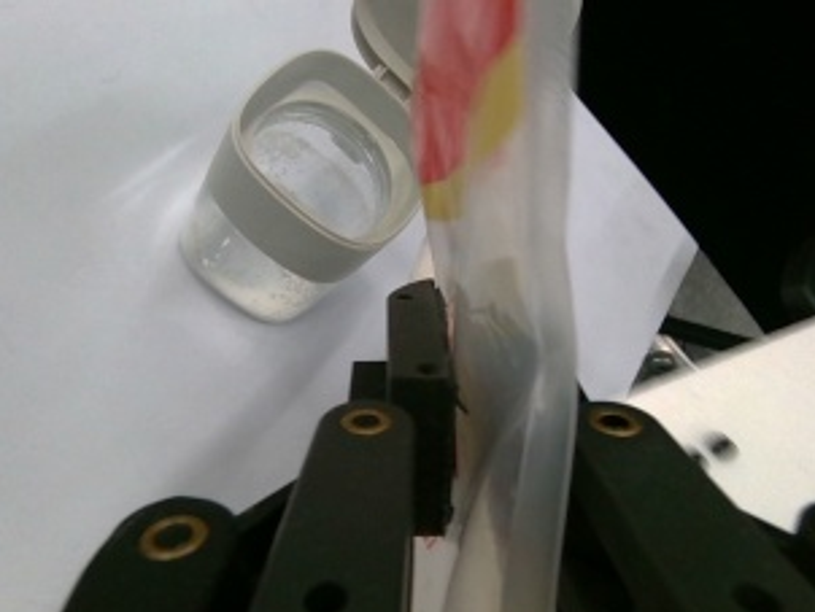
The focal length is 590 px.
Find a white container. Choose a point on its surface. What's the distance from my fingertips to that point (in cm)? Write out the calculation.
Where the fingertips would meet: at (446, 334), depth ~ 11.2 cm
White container: at (282, 225), depth ~ 20.8 cm
Forward = object depth - fingertip depth = 20.8 - 11.2 = 9.6 cm
Right of the fingertips ~ -5.0 cm
Down from the fingertips ~ -3.7 cm
Straight-line distance = sqrt(forward**2 + right**2 + down**2) = sqrt(9.6**2 + (-5.0)**2 + (-3.7)**2) = 11.4 cm
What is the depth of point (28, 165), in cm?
26.0
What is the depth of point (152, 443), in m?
0.254
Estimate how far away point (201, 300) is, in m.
0.281
